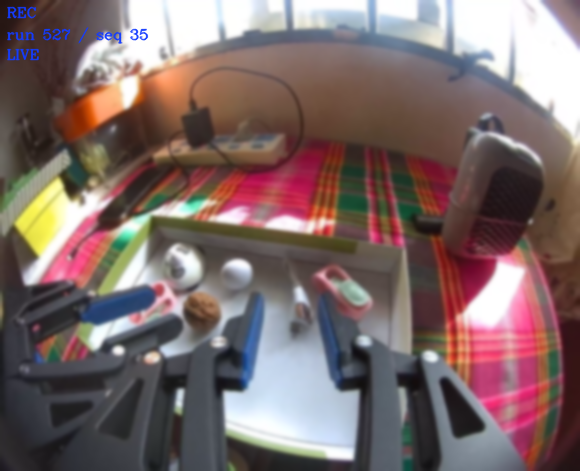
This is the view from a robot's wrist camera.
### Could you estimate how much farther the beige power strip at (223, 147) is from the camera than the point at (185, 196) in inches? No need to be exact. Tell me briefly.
The beige power strip at (223, 147) is farther by 2 inches.

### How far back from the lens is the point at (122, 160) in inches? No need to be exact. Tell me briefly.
Estimated at 16 inches.

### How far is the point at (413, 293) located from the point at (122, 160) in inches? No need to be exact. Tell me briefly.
About 24 inches apart.

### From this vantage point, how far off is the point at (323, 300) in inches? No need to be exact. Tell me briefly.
Roughly 4 inches from the viewpoint.

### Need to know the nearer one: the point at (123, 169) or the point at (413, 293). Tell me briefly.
The point at (413, 293) is closest.

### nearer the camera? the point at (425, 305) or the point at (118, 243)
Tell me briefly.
The point at (425, 305) is nearer.

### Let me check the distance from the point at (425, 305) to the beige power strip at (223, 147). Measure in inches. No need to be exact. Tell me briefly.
Around 14 inches.

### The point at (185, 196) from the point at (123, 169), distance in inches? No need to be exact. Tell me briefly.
It comes to 12 inches.

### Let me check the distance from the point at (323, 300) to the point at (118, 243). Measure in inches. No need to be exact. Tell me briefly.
My estimate is 11 inches.

